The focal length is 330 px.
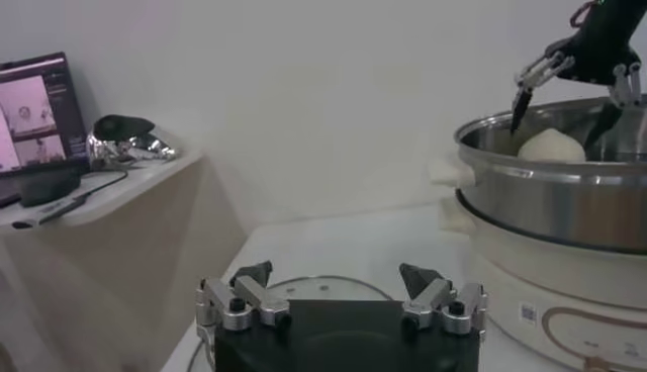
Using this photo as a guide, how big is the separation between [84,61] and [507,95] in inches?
35.21

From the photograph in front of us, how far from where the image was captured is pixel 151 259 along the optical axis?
864 mm

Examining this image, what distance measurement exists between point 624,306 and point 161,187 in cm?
82.7

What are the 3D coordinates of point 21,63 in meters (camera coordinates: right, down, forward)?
(-0.640, -0.262, 0.696)

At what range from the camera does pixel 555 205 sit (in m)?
0.271

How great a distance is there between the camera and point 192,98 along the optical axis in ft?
2.355

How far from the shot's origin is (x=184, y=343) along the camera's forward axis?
0.481 m

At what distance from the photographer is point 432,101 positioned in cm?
68.2

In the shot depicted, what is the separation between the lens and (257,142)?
0.739m

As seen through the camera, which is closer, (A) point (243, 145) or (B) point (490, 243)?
(B) point (490, 243)

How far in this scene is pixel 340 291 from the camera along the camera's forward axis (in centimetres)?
50.6

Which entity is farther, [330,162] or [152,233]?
[152,233]

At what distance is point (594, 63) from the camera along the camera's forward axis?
363mm

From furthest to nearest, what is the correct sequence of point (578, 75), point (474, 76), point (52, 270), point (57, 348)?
point (57, 348), point (52, 270), point (474, 76), point (578, 75)

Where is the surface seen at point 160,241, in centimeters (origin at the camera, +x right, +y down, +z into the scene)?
(-42.0, 13.6, 84.3)

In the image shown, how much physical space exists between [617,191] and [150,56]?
31.11 inches

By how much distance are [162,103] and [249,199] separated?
284 mm
